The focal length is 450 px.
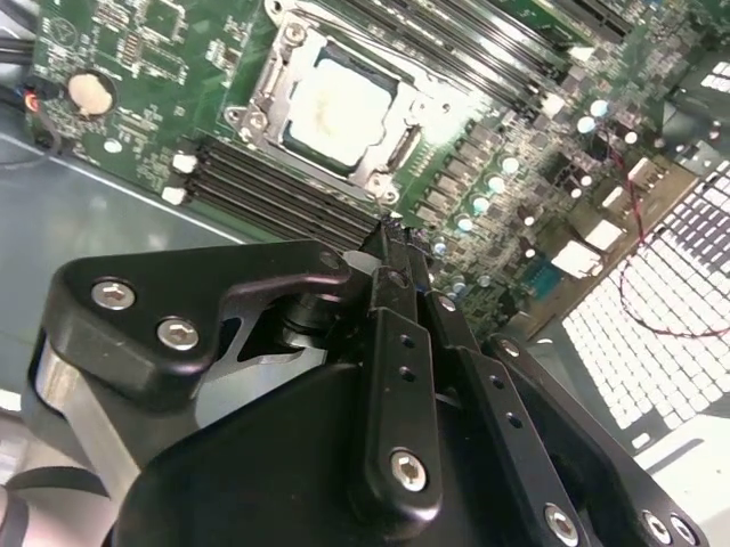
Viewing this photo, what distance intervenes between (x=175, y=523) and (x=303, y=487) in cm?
1.7

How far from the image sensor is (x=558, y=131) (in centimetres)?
23.6

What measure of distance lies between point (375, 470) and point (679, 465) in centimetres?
17.4

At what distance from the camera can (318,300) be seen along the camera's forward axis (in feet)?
0.345

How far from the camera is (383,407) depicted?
2.80 inches

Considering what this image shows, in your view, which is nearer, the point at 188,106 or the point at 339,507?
the point at 339,507

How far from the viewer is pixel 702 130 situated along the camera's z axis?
219 millimetres

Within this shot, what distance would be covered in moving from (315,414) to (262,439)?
11 mm

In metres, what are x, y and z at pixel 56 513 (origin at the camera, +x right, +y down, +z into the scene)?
(-0.181, 0.143, 0.264)

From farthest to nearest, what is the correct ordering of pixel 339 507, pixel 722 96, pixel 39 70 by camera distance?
pixel 39 70 > pixel 722 96 > pixel 339 507

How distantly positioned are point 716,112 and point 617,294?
9.3 centimetres

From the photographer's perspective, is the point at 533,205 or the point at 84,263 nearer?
the point at 84,263

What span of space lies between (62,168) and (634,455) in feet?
0.988

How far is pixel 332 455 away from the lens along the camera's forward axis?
6.8 cm

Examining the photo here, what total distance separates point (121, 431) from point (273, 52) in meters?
0.195

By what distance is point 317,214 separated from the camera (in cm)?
26.1

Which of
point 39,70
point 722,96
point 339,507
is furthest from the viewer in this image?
point 39,70

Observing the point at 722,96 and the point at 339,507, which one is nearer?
the point at 339,507

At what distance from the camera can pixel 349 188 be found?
253 millimetres

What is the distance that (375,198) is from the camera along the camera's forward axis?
0.257m

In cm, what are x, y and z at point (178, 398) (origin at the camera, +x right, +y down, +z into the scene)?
(-2.8, 1.9, 6.9)

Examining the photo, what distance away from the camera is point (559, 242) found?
0.250 m

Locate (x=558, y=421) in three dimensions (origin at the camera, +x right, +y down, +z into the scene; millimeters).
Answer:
(42, 33, 98)
